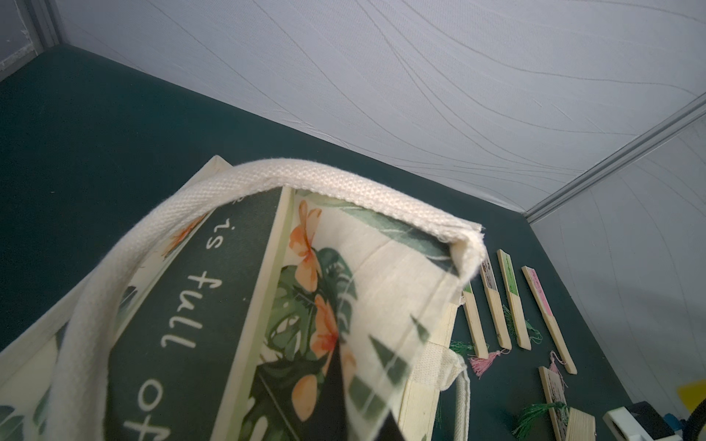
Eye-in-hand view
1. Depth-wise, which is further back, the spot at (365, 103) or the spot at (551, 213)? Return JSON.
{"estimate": "spot at (551, 213)"}
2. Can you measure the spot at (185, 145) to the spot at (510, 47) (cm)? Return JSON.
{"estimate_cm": 57.3}
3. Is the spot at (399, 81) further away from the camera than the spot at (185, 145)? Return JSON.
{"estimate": true}
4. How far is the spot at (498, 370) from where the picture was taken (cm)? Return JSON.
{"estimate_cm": 41.1}
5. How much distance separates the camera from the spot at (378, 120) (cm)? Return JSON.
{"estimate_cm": 53.6}
